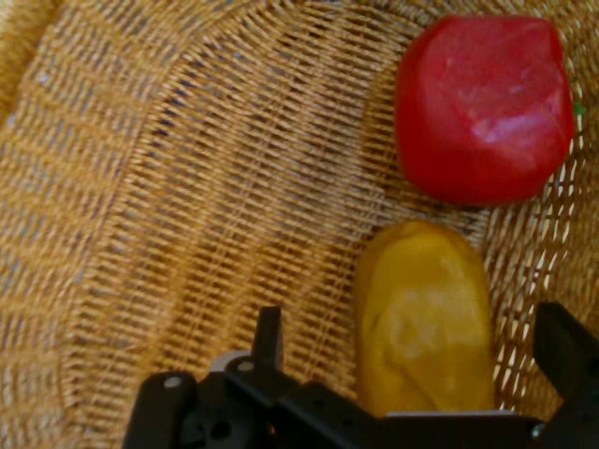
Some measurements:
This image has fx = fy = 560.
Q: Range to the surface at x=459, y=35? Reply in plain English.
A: The surface at x=459, y=35 sits about 0.218 m away.
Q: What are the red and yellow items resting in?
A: They are resting in a woven basket.
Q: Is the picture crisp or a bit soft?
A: A bit soft and blurry
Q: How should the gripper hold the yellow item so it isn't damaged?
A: Gently, by its sides
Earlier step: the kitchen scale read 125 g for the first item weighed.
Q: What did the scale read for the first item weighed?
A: 125 g
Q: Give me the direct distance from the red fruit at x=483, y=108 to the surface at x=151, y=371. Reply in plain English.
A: Roughly 0.187 m.
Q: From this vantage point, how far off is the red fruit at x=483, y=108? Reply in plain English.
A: The red fruit at x=483, y=108 sits about 0.209 m away.
